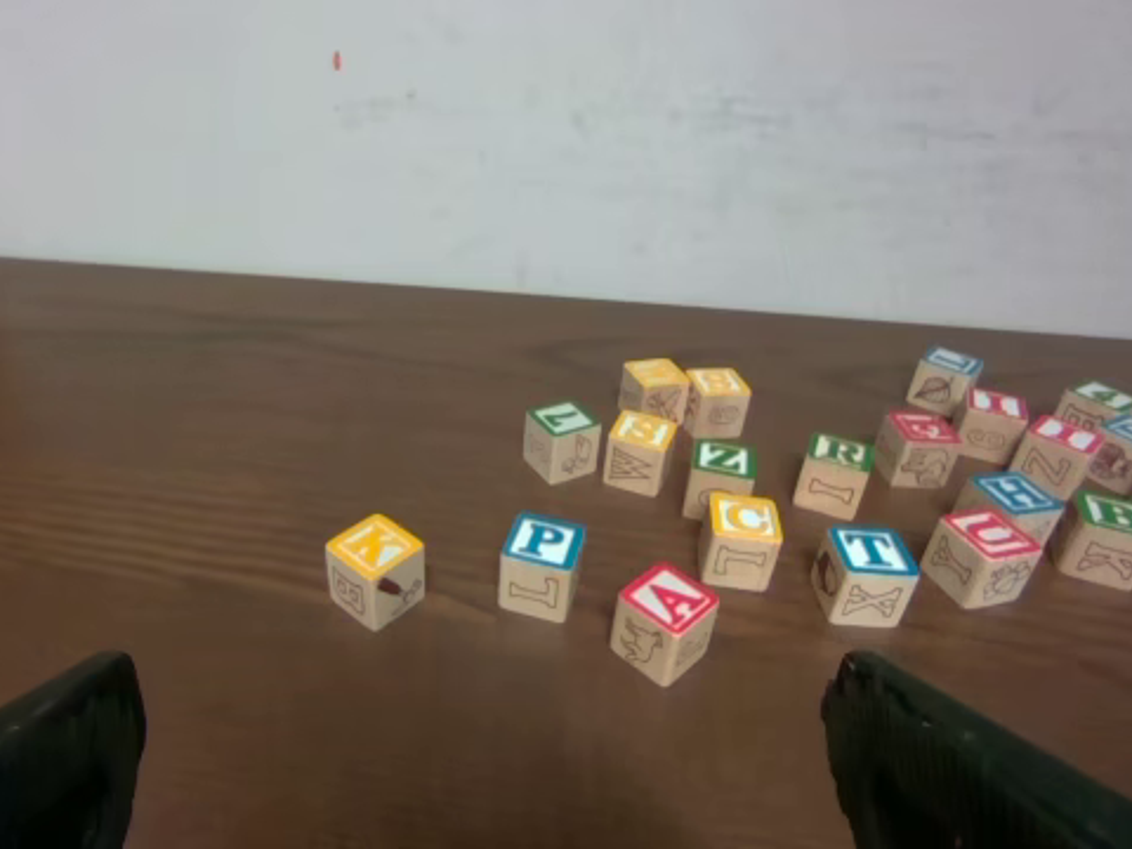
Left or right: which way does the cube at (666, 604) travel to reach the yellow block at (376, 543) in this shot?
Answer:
Left
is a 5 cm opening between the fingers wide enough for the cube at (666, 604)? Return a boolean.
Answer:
True
